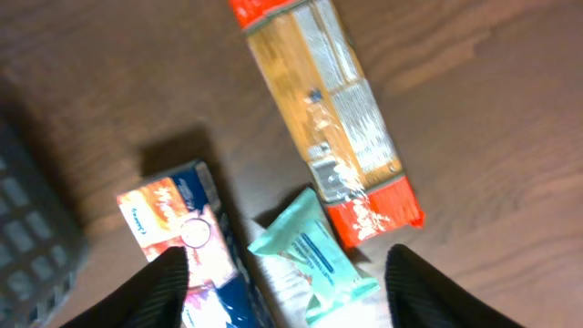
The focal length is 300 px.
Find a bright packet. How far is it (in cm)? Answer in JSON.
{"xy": [296, 240], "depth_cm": 28.8}
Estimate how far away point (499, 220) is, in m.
0.33
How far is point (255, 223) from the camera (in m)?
0.32
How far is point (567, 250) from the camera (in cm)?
34.0
